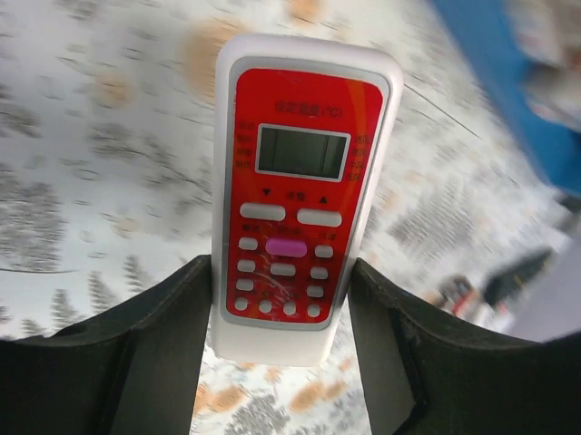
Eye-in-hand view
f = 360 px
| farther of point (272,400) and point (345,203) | point (272,400) |
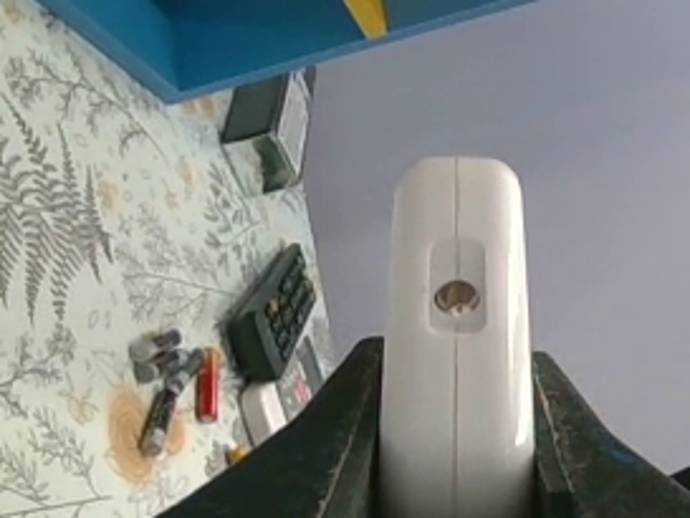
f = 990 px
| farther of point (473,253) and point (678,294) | point (678,294) |
